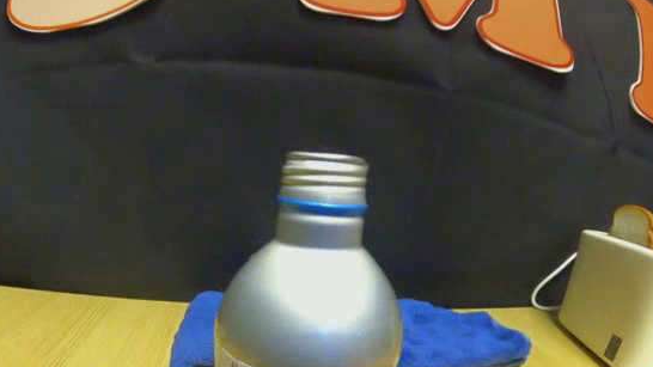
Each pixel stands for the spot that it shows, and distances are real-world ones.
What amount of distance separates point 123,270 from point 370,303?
369mm

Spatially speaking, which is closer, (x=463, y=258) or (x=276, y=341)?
(x=276, y=341)

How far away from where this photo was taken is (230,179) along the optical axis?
1.227 ft

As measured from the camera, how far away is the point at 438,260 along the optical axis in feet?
1.44

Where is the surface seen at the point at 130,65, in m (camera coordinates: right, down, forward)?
(-0.191, -0.148, 0.341)

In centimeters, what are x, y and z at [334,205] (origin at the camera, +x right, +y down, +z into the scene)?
(0.2, 0.6, 9.5)

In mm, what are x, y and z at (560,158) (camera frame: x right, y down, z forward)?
(309, -54, 440)

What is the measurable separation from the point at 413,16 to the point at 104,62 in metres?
0.33

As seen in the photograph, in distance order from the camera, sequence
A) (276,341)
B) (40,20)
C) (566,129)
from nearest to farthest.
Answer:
(276,341)
(40,20)
(566,129)

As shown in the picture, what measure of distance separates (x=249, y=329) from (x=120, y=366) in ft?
0.79

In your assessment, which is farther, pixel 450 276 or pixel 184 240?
pixel 450 276

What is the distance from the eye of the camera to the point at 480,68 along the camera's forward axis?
400 millimetres

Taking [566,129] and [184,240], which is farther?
[566,129]

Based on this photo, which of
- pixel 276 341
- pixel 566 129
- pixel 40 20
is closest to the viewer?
pixel 276 341

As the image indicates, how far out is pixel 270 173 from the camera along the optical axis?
38.0cm

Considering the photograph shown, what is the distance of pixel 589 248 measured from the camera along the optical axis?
423 millimetres

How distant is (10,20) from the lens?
30.8 centimetres

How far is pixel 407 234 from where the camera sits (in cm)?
42.1

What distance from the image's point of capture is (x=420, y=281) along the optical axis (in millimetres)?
440

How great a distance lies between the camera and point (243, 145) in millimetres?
370

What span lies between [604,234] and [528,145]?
17.6cm

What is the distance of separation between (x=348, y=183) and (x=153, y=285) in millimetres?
361

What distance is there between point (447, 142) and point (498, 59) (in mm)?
139
